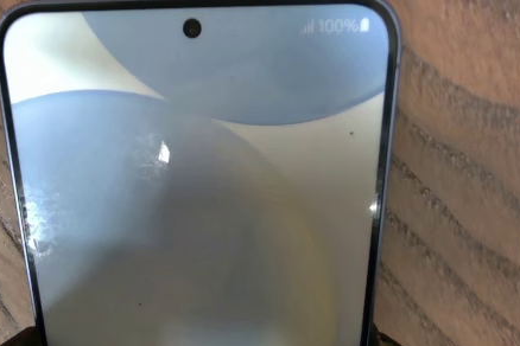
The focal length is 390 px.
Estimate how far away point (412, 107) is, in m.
0.082
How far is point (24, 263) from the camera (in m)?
0.092
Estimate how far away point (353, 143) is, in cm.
7.5
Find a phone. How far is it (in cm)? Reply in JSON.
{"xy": [200, 110], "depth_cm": 7.4}
